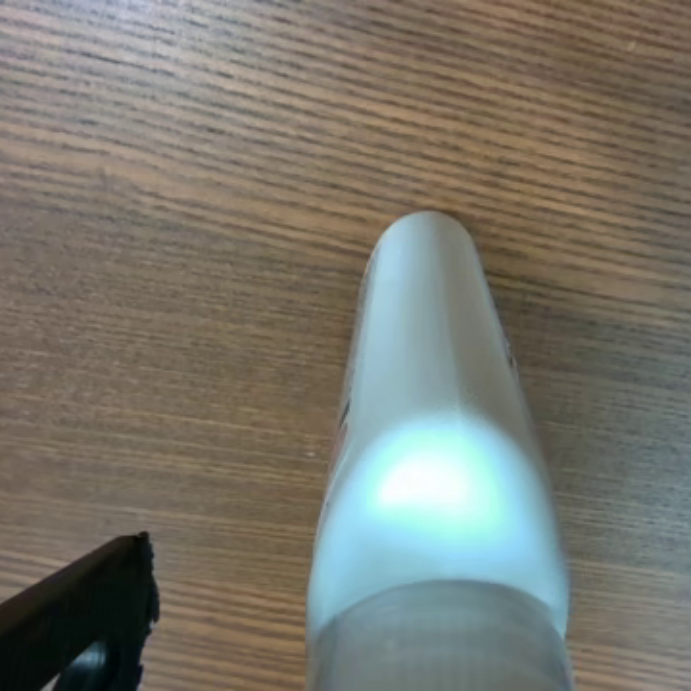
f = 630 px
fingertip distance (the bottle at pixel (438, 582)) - 32 mm
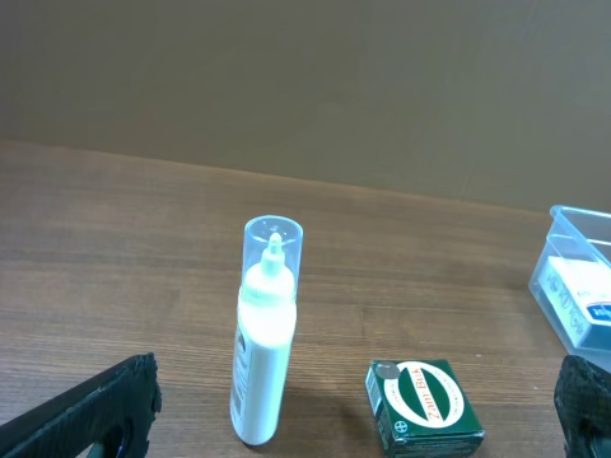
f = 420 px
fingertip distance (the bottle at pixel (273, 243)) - 110 mm
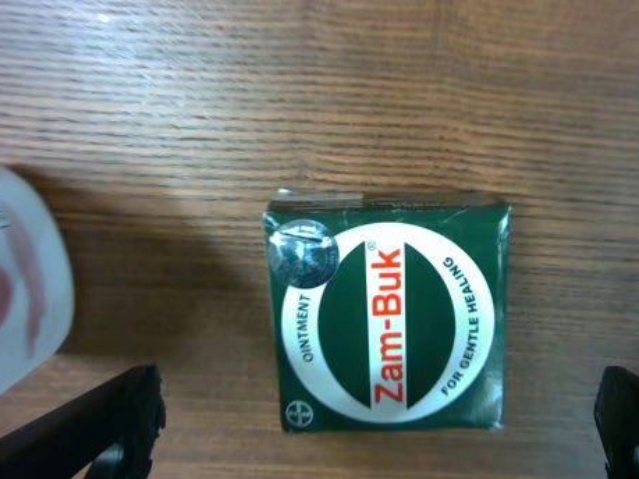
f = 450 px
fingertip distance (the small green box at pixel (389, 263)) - 32 mm
